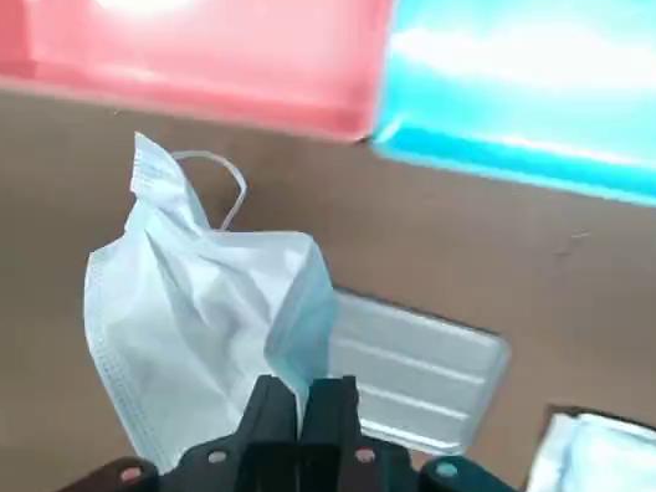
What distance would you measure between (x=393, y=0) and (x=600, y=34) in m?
0.148

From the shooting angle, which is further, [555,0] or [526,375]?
[526,375]

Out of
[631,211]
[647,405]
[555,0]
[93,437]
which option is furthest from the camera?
[93,437]

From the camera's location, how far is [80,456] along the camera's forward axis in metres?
0.579

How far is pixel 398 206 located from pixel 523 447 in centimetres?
27.4

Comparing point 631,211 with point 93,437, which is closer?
point 631,211

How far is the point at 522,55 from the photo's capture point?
35.1 cm

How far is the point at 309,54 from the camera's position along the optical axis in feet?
1.239

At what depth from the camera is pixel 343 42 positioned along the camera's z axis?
37.0 cm

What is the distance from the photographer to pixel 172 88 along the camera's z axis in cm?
40.5

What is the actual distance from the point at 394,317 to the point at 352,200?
115 mm

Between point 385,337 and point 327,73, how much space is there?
9.37 inches

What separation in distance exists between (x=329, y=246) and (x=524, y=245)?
0.547 feet

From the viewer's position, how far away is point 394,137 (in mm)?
384

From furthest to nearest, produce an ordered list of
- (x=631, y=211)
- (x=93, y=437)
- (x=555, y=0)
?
1. (x=93, y=437)
2. (x=631, y=211)
3. (x=555, y=0)

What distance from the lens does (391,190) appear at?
405mm

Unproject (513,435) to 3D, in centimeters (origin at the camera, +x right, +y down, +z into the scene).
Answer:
(18.2, 18.5, 46.2)

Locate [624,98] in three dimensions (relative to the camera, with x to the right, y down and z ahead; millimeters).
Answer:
(218, -108, 348)

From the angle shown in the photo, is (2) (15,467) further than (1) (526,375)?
Yes

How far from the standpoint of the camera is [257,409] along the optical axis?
12.2 cm

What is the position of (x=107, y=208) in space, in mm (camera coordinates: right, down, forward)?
(-210, -36, 460)

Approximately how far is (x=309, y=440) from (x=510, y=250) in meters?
0.335

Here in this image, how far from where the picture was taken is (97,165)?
447 mm
